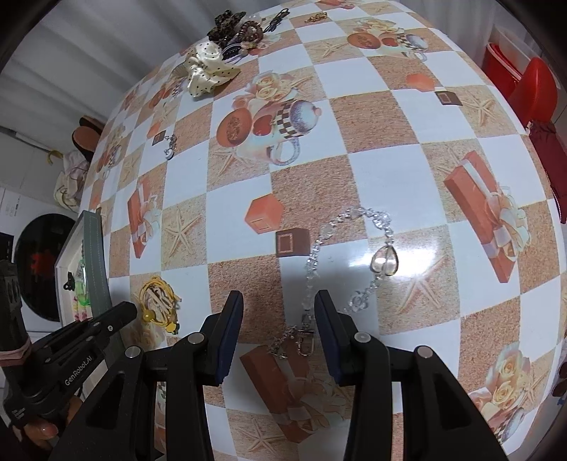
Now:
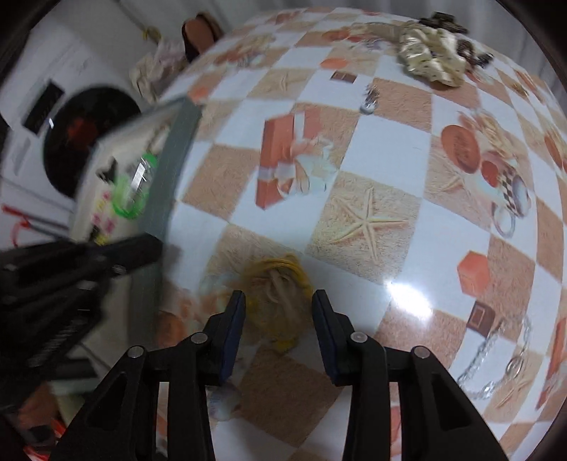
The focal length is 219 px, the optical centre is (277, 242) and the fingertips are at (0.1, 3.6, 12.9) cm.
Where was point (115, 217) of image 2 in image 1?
[85, 308]
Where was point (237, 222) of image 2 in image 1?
[132, 273]
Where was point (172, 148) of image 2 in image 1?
[89, 248]
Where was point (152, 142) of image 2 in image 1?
[83, 249]
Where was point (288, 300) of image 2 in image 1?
[161, 301]
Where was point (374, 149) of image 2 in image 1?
[176, 182]
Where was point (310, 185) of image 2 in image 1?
[153, 229]
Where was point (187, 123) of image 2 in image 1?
[93, 228]
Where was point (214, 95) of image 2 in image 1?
[102, 198]
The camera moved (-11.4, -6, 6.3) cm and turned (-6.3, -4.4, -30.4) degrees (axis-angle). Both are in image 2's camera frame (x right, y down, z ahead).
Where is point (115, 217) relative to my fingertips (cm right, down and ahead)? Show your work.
Match in image 1: (85, 308)
Lens distortion: too large to triangulate
Depth: about 21.3 cm
Right of the camera: about -20.0 cm
Down from the camera: about -3.1 cm
From the fingertips = (right, down, depth) - fingertips = (-20.0, -3.1, 21.3) - (0.1, 3.6, 12.9) = (-20.1, -6.7, 8.4) cm
If I closed now, would that point be between the fingertips? no
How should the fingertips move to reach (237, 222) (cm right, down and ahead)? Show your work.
Match in image 1: (132, 273)
Lens distortion: too large to triangulate
Depth: about 16.4 cm
Right of the camera = (x - centre x) * depth / focal length = (237 - 277) * 16.4 / 219 = -3.0 cm
Down from the camera = (y - centre y) * depth / focal length = (222 - 242) * 16.4 / 219 = -1.5 cm
From the fingertips = (right, down, depth) - fingertips = (-3.0, -1.5, 16.4) - (0.1, 3.6, 12.9) = (-3.1, -5.1, 3.5) cm
If I closed now, would that point be between the fingertips? no
